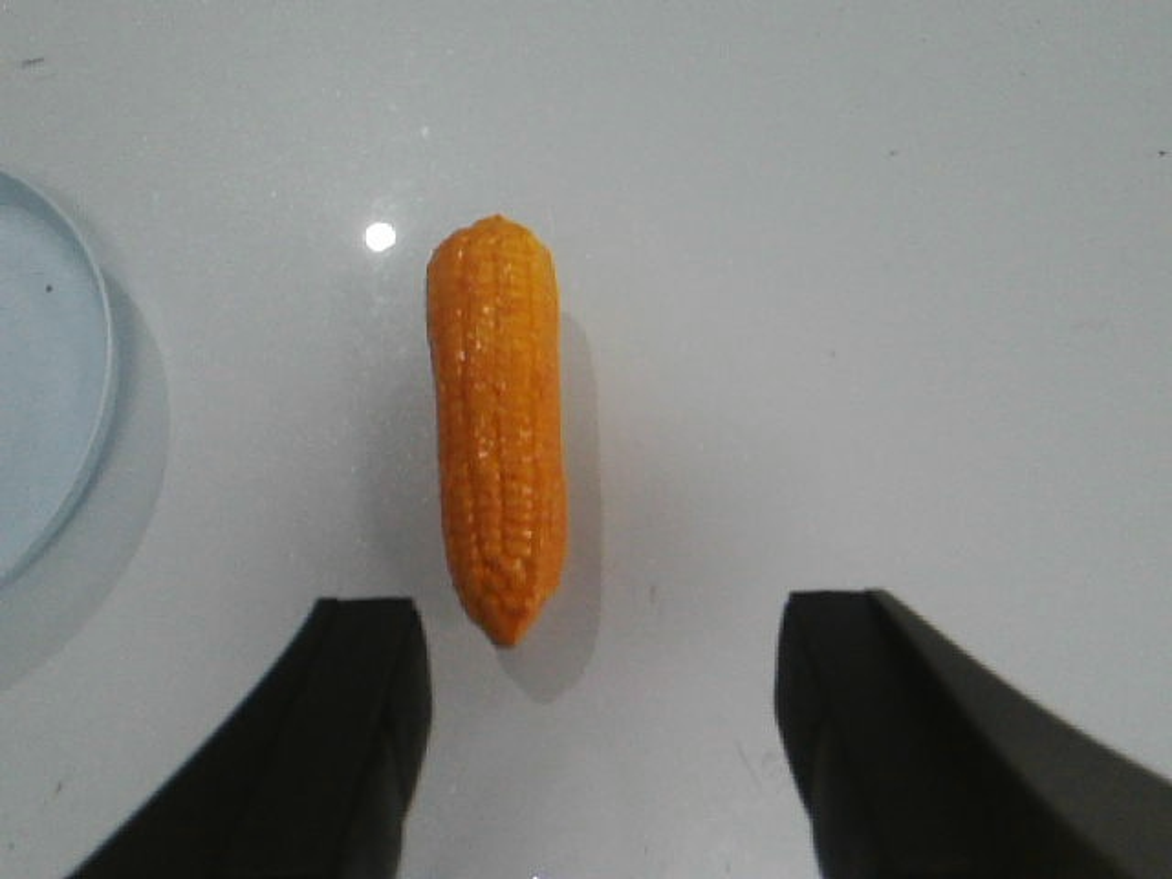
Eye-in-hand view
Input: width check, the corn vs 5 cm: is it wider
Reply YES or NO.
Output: NO
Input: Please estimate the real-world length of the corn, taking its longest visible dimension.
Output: approx. 13.7 cm
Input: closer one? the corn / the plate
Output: the corn
